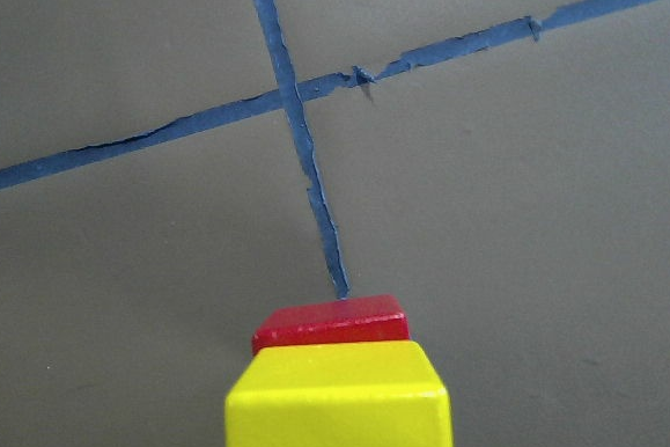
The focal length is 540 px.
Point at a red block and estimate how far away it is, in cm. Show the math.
Pixel: (376, 317)
Opposite edges: (256, 331), (404, 316)
Size in the image = sqrt((404 - 256)^2 + (331 - 316)^2) = 149 px
Real size: about 4.8 cm
Depth = focal length * real size / size in the image = 540 * 4.8 / 149 = 17.4 cm
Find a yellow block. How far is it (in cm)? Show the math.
Pixel: (335, 411)
Opposite edges: (226, 410), (449, 410)
Size in the image = 449 - 226 = 223 px
Real size: about 5.0 cm
Depth = focal length * real size / size in the image = 540 * 5.0 / 223 = 12.1 cm
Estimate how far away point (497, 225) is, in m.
0.266
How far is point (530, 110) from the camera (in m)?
0.267
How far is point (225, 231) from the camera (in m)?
0.273
